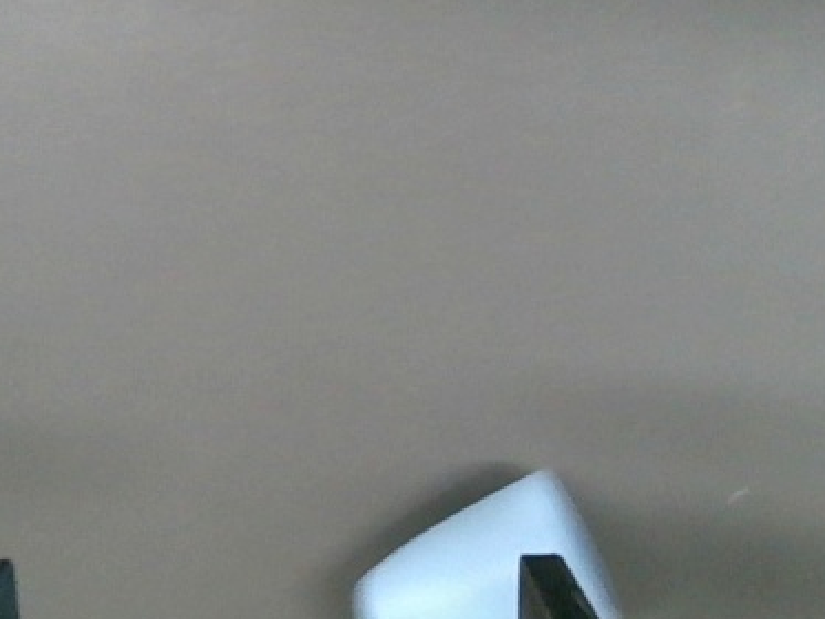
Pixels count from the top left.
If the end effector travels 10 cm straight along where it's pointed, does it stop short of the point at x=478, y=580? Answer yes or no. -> Yes.
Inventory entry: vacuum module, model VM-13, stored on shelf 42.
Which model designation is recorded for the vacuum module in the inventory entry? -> The recorded model designation is VM-13.
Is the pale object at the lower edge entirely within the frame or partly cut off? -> Partly cut off
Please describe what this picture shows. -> A pale, bluish-white object with rounded corners rests on a plain grey-brown surface, with dark gripper tips visible at the bottom edge.
